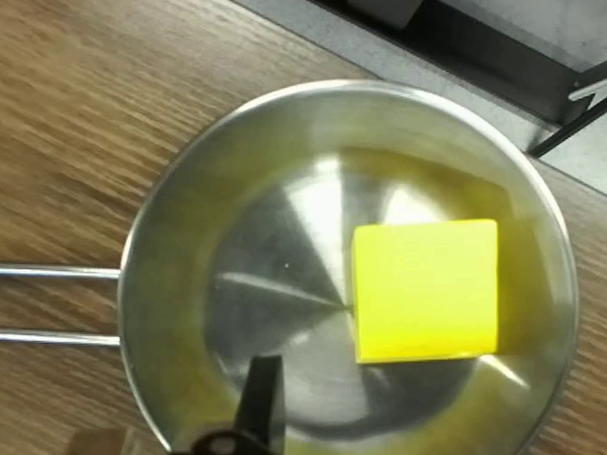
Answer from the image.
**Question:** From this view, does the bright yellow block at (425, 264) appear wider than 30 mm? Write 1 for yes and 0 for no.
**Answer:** 1

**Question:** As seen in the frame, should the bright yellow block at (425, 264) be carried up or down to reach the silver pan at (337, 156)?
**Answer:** Up.

